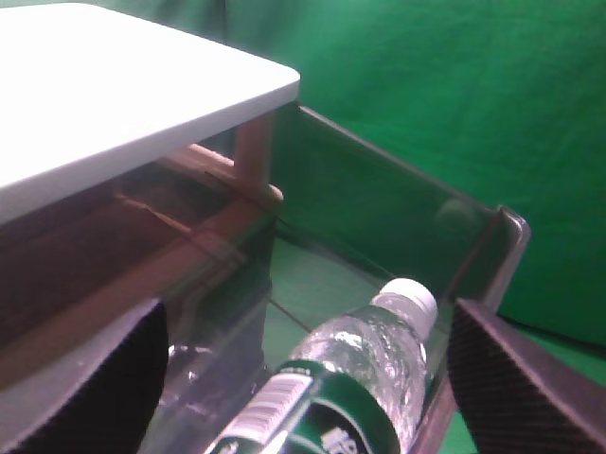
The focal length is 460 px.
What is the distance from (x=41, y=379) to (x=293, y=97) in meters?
0.216

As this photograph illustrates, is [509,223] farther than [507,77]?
No

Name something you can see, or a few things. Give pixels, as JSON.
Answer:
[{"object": "drawer", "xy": [378, 209]}, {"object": "clear water bottle", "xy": [370, 359]}]

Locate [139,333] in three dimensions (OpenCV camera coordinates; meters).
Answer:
(-0.033, 0.025, 0.095)

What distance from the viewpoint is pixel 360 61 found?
1.615ft

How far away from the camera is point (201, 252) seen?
28.1cm

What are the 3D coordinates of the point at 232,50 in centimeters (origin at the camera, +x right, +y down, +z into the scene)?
(-5.4, -12.3, 35.5)

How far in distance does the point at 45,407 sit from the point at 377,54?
465 millimetres

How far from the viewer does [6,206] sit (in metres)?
0.167

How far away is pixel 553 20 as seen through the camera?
0.394m

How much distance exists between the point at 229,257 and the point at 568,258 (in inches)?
14.39

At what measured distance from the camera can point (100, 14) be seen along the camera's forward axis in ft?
1.288

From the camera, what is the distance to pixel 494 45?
424 millimetres

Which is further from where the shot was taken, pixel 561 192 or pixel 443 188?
pixel 561 192

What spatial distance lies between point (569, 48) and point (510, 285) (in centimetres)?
25.9

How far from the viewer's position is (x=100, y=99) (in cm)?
24.1

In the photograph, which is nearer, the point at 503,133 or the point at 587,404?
the point at 587,404

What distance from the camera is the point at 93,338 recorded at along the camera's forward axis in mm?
219
